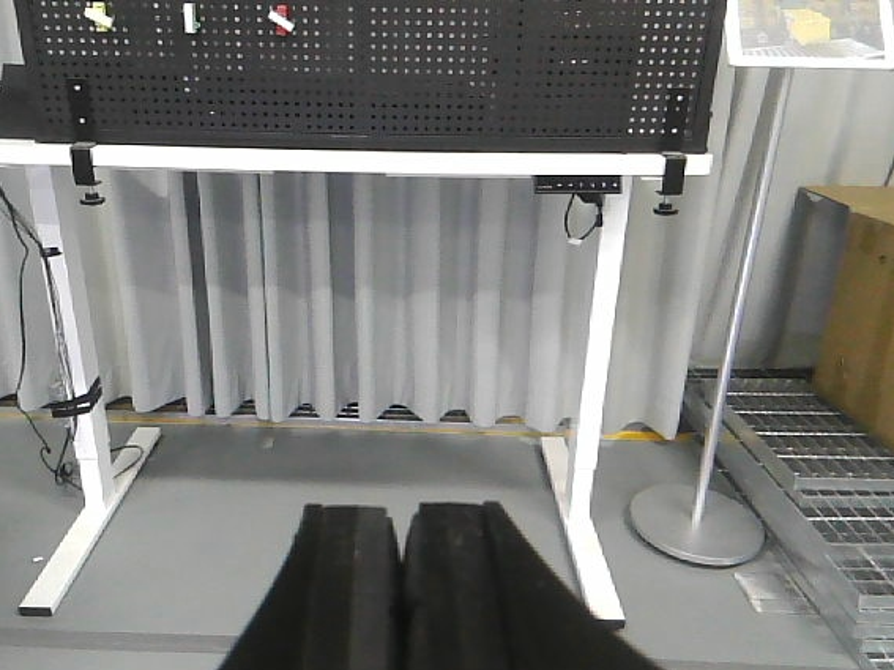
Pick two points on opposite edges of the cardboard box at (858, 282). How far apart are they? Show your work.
Real span ≈ 58.5 cm
Edge pixels: (858, 186), (858, 421)
Span in the image = 421 − 186 = 235 px
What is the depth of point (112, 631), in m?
1.416
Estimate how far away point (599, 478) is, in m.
1.922
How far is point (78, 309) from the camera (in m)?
1.552
